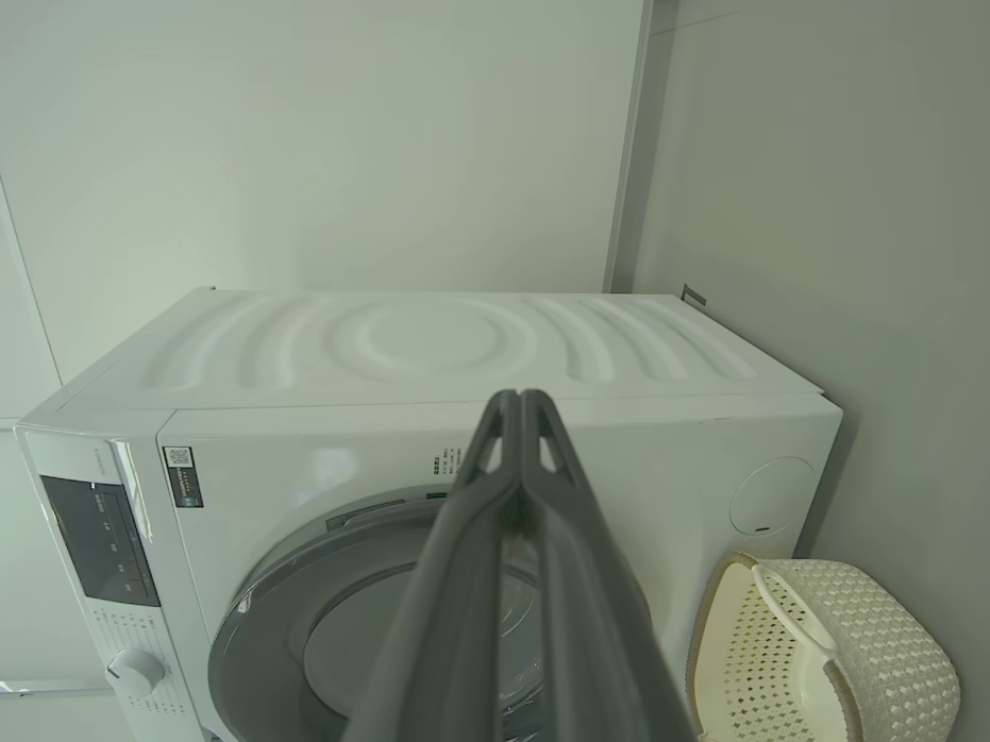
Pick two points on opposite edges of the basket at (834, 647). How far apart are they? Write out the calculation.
Physical size ≈ 22.6 cm
Endpoints: (691, 647), (940, 647)
Apparent size = 940 − 691 = 249 px
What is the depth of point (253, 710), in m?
0.571
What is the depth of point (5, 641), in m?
1.161
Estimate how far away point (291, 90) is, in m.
0.863
